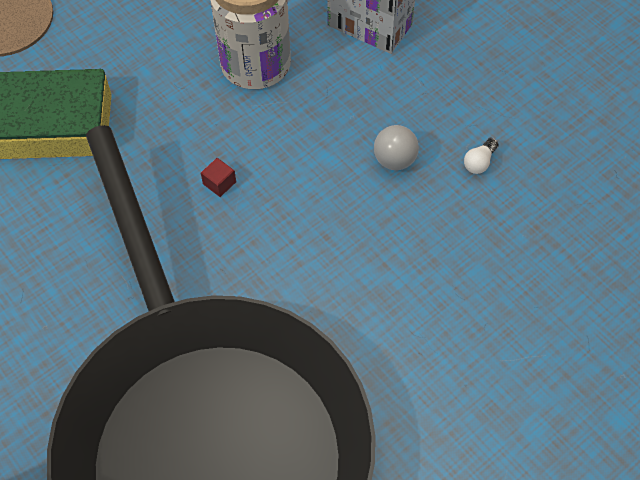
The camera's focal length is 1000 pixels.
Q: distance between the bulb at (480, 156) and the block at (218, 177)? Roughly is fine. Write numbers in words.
nine inches
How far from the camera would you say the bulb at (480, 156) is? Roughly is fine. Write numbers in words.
thirty-five inches
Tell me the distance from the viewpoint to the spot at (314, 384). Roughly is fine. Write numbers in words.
thirty-one inches
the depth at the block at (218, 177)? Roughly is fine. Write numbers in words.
thirty-four inches
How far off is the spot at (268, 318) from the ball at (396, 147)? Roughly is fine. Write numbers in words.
eight inches
